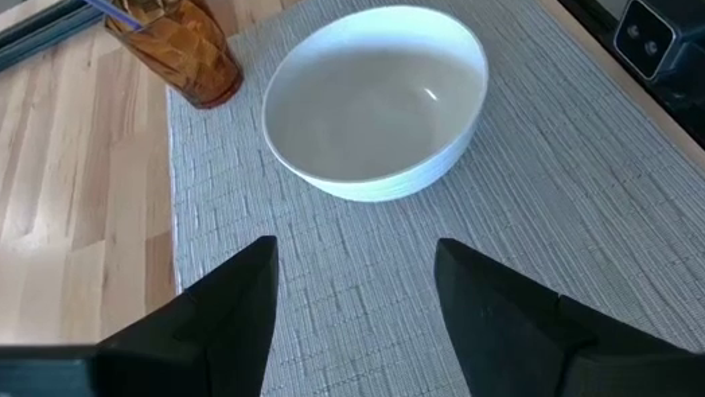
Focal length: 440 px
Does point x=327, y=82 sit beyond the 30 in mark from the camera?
No.
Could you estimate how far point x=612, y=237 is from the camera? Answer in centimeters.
27.2 cm.
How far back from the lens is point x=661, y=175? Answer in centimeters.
28.2 cm.
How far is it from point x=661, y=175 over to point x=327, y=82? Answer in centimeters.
23.5 cm.
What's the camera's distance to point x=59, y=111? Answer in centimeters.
51.1 cm.
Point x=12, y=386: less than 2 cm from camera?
No.
